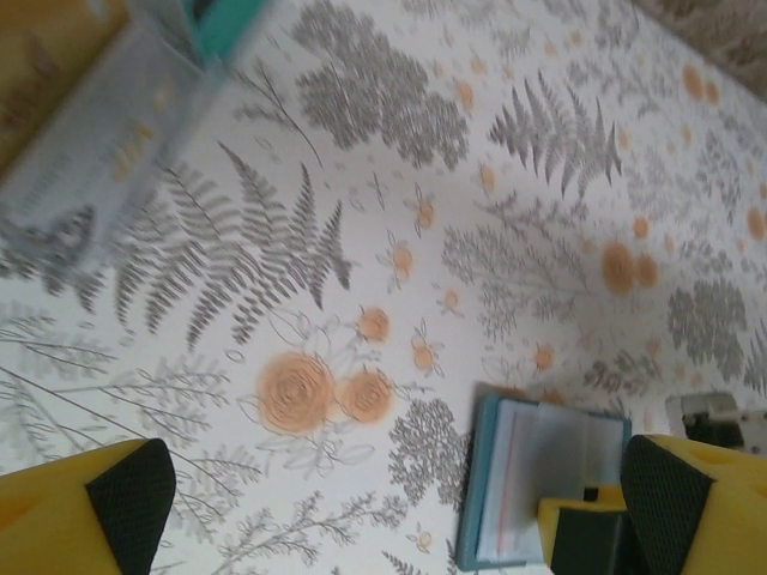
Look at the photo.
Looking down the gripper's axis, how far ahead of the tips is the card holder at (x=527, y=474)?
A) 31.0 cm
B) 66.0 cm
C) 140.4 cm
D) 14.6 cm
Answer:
D
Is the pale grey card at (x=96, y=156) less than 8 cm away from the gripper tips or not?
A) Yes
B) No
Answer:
B
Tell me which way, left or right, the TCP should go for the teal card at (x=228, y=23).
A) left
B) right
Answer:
A
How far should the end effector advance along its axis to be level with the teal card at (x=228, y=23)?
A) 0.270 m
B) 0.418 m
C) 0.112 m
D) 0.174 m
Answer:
D
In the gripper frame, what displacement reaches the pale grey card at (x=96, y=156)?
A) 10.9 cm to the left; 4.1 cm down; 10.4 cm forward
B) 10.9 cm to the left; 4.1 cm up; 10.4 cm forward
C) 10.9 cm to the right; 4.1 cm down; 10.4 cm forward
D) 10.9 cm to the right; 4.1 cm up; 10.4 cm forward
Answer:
B
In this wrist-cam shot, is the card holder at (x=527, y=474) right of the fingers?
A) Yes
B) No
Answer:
A
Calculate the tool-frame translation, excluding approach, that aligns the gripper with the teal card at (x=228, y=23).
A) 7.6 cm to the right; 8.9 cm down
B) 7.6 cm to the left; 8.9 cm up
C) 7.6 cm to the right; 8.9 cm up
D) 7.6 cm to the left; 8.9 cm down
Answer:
B
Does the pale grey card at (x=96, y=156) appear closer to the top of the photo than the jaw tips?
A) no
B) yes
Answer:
B
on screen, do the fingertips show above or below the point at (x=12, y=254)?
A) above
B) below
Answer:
B
